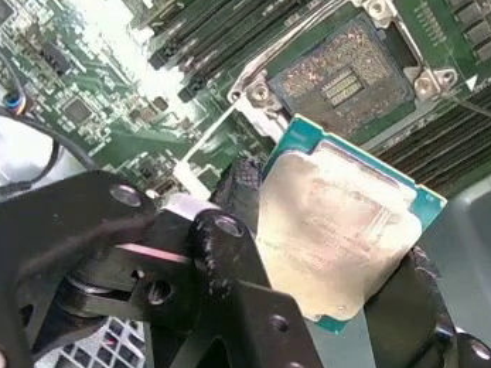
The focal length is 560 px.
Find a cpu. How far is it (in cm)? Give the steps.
Position in the image: (336, 220)
Edge pixels: (260, 191), (394, 268)
Apparent span = sqrt((394 - 260)**2 + (268 - 191)**2) = 155 px
Physical span ~ 4.1 cm
Depth = focal length * physical span / apparent span = 560 * 4.1 / 155 = 14.8 cm
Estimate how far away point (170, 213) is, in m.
0.117
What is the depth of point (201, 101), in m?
0.296
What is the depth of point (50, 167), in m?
0.322
